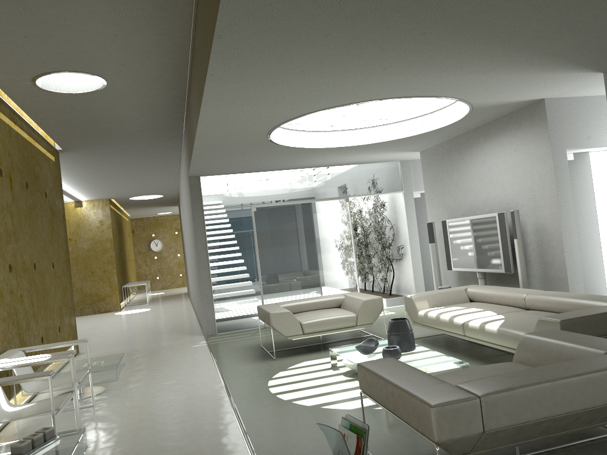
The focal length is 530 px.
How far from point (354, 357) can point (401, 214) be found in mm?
5331

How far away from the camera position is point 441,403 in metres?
2.39

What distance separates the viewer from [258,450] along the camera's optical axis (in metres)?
3.57

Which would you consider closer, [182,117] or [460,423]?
[460,423]

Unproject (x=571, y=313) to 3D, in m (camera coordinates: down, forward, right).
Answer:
(0.68, 4.15, 2.11)

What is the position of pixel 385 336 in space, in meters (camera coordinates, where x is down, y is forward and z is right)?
(1.46, 7.05, 1.09)

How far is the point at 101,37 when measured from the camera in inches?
176

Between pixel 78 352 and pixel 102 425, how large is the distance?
14.5 ft

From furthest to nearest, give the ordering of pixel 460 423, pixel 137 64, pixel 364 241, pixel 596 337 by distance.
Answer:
pixel 364 241 > pixel 137 64 > pixel 596 337 > pixel 460 423

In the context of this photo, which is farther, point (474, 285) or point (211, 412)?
point (474, 285)

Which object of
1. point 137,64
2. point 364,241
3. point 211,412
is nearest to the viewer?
point 211,412

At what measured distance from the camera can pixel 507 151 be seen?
6768mm

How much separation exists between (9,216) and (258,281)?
171 inches

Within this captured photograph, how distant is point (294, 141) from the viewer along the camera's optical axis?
7.23m

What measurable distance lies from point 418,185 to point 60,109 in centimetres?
628

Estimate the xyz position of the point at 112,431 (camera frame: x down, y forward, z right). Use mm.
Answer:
(1685, 4350, -1582)

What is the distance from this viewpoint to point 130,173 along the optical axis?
11449 millimetres

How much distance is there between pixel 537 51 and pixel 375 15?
1.81 meters

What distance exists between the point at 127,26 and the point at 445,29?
2.55 meters

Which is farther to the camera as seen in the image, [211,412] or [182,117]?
[182,117]

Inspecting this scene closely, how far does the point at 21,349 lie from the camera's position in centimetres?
500

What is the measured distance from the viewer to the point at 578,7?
3.45m

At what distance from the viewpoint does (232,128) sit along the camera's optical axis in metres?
5.77
